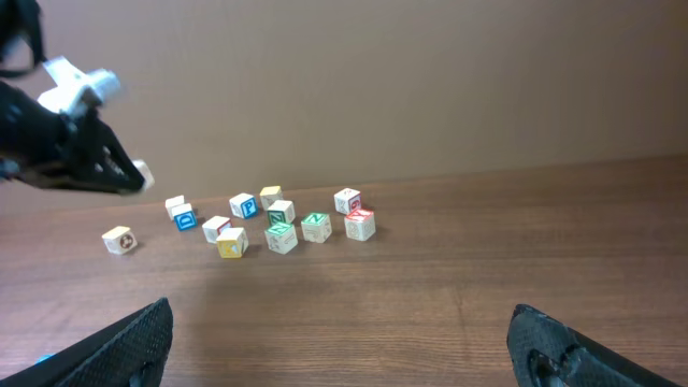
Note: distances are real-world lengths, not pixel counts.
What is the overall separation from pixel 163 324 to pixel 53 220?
0.790m

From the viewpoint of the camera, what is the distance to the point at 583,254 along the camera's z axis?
381 millimetres

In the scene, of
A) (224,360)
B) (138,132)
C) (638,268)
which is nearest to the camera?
(224,360)

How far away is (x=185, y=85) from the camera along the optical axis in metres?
0.596

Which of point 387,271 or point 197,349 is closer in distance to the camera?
point 197,349

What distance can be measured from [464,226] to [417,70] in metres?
0.259

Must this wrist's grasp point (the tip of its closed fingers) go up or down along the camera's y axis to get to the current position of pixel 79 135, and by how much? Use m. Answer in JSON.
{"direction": "up", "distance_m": 0.086}

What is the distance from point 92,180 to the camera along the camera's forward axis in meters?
0.323

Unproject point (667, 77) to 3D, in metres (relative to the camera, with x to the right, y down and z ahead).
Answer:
(0.492, -0.173, 0.521)

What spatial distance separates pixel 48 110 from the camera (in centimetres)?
30.7

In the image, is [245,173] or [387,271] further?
[245,173]

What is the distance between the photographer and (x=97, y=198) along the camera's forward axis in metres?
0.708

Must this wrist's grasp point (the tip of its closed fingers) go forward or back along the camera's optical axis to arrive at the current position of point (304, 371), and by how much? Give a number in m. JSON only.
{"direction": "forward", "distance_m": 0.203}

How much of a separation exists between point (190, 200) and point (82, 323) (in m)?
0.314

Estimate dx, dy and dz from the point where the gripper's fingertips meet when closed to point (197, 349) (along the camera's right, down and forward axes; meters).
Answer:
(-0.139, 0.118, 0.241)

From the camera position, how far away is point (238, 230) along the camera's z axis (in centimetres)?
47.7

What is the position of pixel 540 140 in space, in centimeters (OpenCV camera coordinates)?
(33.4, -8.8, 57.9)

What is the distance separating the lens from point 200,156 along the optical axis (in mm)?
651

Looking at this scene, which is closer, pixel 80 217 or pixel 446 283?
pixel 446 283

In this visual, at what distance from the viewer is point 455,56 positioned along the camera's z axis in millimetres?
539

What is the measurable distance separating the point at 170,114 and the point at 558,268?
632 mm

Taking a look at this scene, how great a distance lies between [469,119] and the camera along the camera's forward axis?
0.578 m

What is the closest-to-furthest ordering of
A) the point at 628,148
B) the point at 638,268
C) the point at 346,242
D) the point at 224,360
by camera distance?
the point at 224,360
the point at 638,268
the point at 346,242
the point at 628,148

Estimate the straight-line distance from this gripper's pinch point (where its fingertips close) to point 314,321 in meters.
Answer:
0.271

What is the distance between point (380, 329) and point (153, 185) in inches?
22.09

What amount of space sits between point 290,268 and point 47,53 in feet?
1.877

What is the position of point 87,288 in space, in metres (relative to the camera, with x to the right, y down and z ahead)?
(-0.333, 0.126, 0.455)
